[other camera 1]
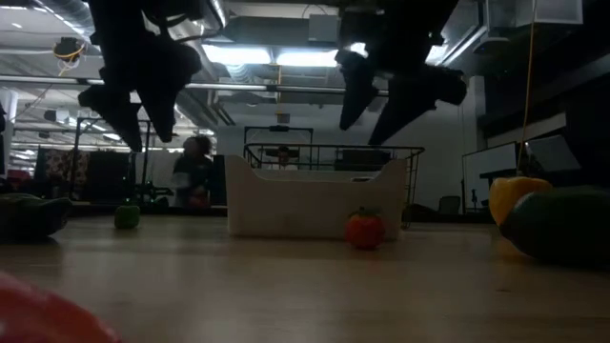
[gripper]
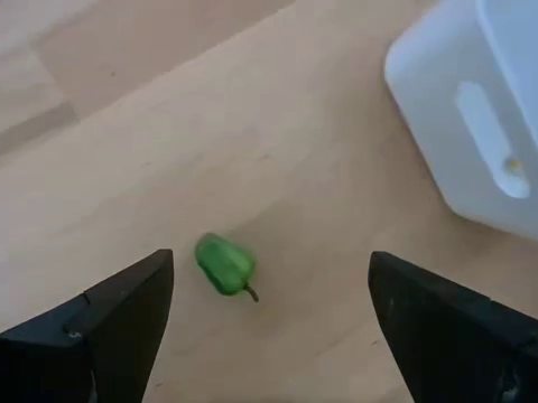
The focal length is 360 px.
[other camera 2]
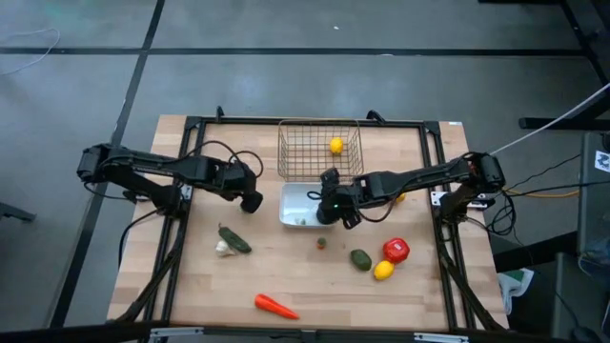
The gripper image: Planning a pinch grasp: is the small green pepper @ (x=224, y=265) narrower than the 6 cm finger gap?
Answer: yes
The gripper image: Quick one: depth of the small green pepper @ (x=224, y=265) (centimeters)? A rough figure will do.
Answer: around 20 cm
